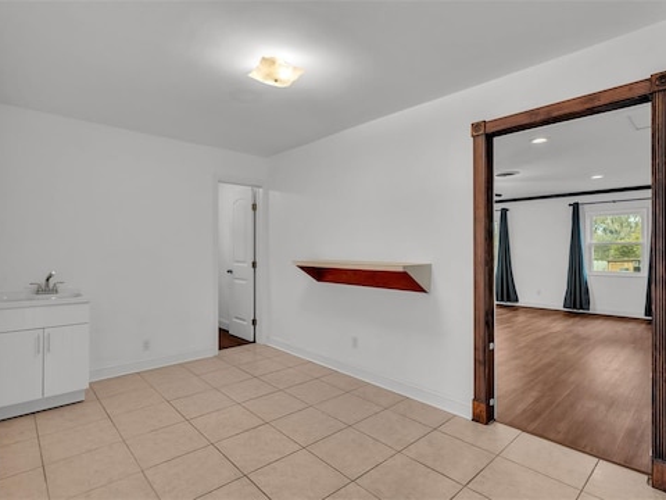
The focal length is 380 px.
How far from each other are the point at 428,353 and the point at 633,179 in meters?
5.82

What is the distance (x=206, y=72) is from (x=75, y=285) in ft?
7.84

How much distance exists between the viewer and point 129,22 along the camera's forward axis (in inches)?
79.5

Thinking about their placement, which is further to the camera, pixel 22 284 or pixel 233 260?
pixel 233 260

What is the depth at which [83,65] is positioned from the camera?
2.47 metres

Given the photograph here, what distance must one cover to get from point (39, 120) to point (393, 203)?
3265 mm

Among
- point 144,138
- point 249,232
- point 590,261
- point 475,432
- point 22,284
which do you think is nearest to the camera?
point 475,432

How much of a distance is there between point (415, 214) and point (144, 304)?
114 inches

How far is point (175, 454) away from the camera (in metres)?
2.34

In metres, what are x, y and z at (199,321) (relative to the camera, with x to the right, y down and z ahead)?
(-1.55, 0.83, 4.32)

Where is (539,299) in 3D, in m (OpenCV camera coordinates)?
(4.54, 1.09, 8.59)

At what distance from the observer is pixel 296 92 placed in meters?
2.97

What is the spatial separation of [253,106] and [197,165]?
1430mm

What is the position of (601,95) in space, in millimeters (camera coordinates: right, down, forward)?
(1603, -926, 2343)

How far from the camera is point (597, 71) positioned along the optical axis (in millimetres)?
2372

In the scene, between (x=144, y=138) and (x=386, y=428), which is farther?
(x=144, y=138)

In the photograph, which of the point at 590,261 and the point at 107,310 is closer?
the point at 107,310

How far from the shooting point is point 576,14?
2064 mm

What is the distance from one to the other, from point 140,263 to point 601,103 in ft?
13.4

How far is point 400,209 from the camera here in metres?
3.43

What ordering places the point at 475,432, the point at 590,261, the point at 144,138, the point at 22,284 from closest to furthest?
1. the point at 475,432
2. the point at 22,284
3. the point at 144,138
4. the point at 590,261

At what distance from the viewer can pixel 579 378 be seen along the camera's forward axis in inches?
154

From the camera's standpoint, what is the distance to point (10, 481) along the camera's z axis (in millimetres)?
2032
